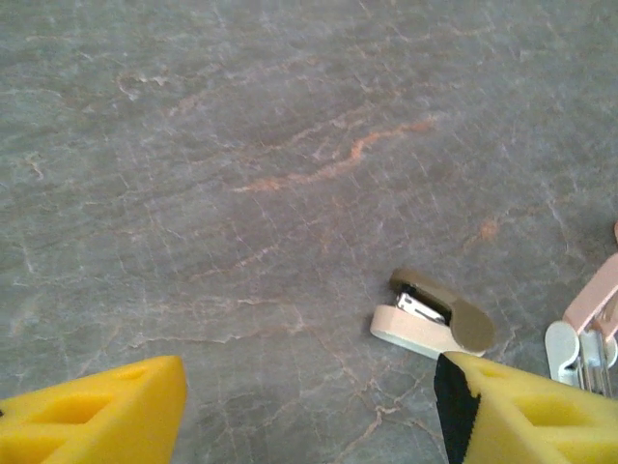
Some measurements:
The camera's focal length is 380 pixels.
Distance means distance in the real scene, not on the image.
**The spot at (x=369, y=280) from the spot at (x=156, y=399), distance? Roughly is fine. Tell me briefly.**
It comes to 7 inches.

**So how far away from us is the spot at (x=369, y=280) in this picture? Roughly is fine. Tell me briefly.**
10 inches or so.

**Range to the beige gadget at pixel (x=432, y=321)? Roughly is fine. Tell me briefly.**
That's 9 inches.

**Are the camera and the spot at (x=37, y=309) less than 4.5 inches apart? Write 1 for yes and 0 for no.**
0

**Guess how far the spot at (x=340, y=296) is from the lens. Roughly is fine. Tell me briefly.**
Somewhere near 10 inches.

